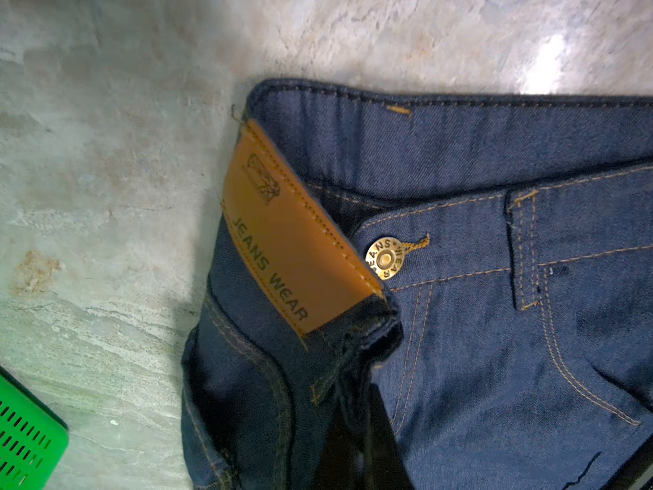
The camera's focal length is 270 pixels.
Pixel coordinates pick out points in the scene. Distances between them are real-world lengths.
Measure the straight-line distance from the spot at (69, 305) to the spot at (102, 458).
238 mm

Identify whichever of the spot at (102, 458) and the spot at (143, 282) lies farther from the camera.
the spot at (102, 458)

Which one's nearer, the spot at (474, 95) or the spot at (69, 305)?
the spot at (474, 95)

